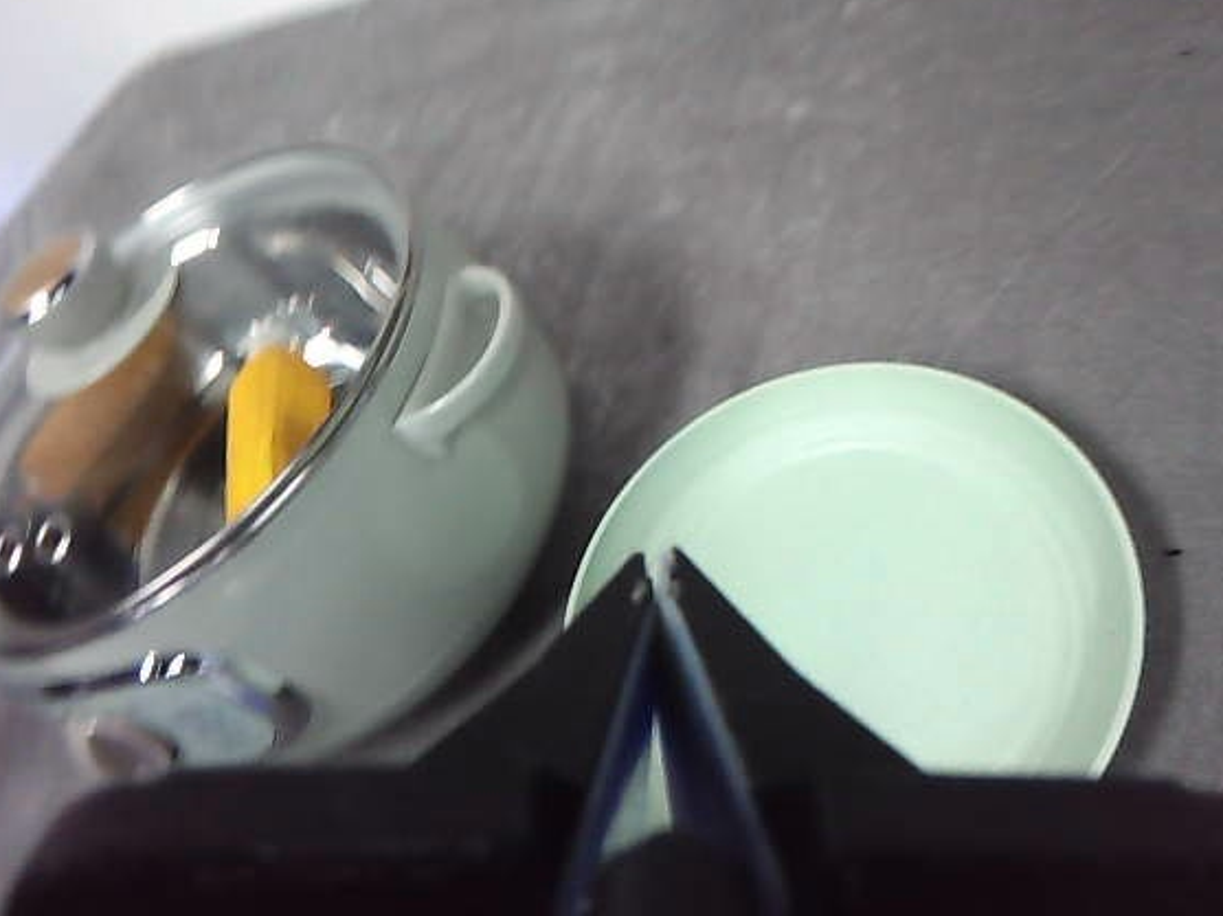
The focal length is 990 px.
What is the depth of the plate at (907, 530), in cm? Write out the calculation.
Actual span ≈ 19.0 cm
Opposite edges: (659, 451), (1140, 655)
Span in pixels = √((1140 - 659)² + (655 - 451)²) = 522 px
Depth = focal length · actual span / span in pixels = 990 · 19.0 / 522 = 36.0 cm
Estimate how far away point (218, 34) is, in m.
1.03
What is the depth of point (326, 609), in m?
0.34
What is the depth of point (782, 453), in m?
0.40
